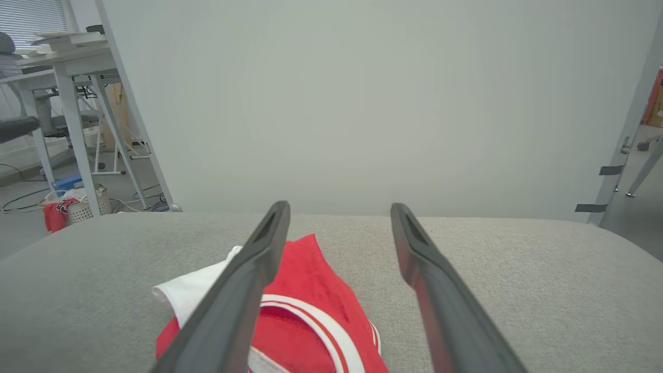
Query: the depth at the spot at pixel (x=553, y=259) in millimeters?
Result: Roughly 318 mm.
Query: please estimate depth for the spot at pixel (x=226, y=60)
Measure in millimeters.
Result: Roughly 597 mm.
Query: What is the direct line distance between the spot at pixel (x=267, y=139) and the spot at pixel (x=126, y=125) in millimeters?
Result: Roughly 2589 mm.
